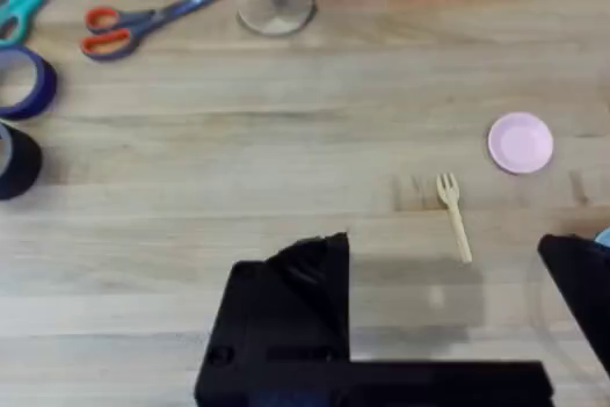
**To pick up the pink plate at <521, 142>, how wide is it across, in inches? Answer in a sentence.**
The real-world width of the pink plate at <521, 142> is close to 3.2in.

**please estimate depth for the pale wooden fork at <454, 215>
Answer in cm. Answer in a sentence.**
The pale wooden fork at <454, 215> has a depth from the camera of 51.3cm.

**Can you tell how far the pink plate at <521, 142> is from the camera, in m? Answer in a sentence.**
Measured from the camera, the pink plate at <521, 142> is 0.527m away.

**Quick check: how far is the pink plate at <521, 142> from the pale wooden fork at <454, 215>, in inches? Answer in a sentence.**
A straight line from the pink plate at <521, 142> to the pale wooden fork at <454, 215> would be 5.0in long.

